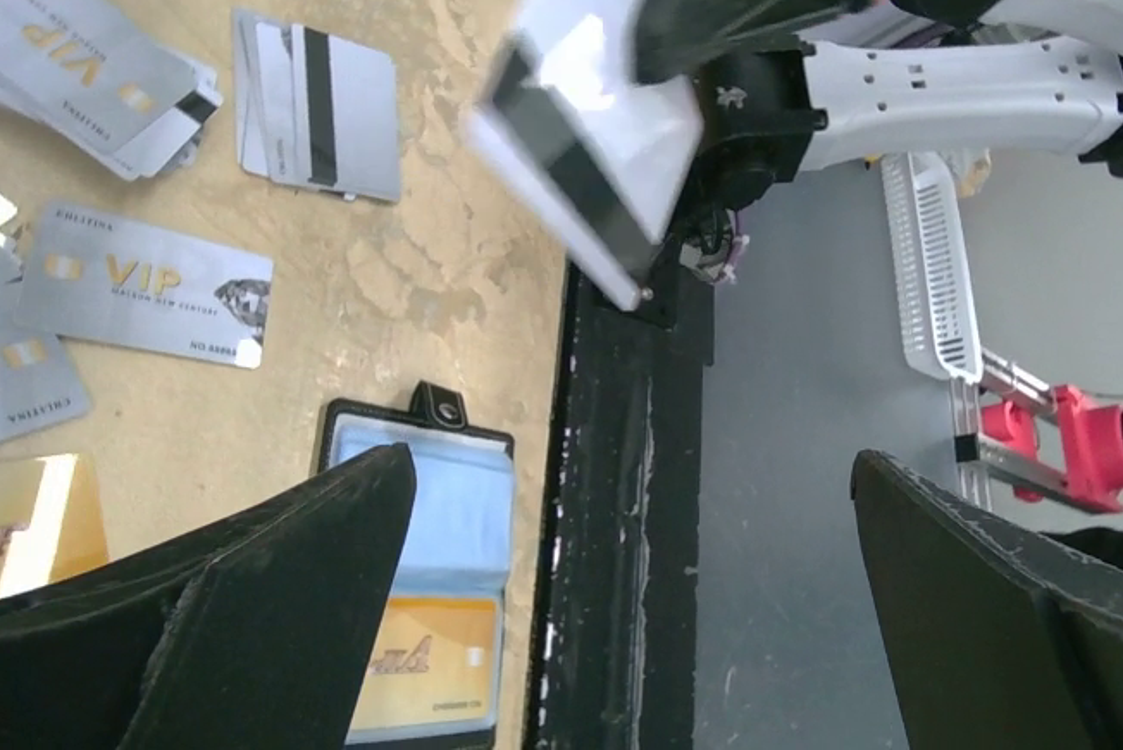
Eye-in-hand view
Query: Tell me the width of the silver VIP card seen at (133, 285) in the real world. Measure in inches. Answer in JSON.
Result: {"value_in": 2.1}
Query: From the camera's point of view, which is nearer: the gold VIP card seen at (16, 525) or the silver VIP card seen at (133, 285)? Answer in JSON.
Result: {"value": "gold VIP card"}
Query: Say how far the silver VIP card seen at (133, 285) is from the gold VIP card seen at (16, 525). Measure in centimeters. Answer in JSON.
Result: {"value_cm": 9.9}
